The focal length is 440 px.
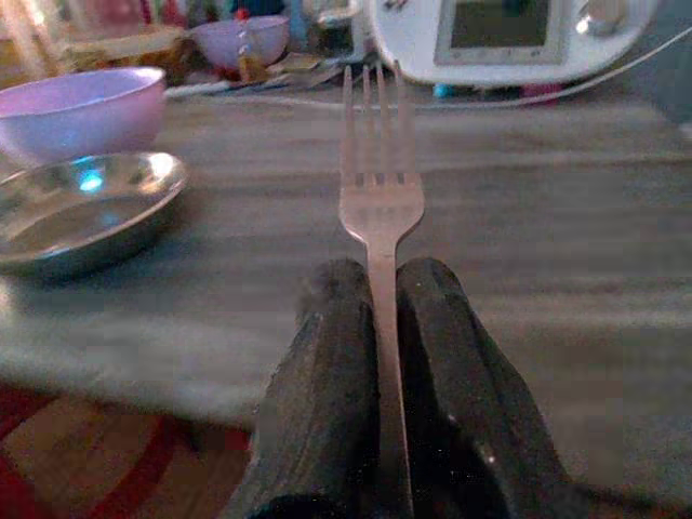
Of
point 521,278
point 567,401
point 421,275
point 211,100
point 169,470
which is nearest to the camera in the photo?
point 421,275

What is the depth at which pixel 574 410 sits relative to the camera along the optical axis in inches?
6.01

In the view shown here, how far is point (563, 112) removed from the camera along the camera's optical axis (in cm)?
41.3

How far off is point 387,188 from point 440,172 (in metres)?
0.20

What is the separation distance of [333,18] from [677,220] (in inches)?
21.00

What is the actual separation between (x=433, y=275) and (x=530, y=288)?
13.8cm

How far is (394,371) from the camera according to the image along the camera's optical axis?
0.08 meters

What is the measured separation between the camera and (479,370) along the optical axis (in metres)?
0.06

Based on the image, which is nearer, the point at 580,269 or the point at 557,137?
the point at 580,269

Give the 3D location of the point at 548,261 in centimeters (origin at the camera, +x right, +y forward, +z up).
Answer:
(10.3, 22.3, -0.3)

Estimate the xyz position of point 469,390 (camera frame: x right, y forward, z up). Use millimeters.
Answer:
(17, 60, -19)

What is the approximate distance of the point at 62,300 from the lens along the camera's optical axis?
8.63 inches

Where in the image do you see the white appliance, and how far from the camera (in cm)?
(507, 37), 43.5 cm

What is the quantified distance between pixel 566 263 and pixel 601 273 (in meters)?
0.02

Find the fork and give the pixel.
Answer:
(373,184)

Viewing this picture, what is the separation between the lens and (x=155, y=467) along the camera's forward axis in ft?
2.86

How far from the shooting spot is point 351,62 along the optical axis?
0.61 metres

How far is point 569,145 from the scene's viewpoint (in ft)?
1.15

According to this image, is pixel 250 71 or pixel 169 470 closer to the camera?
pixel 250 71
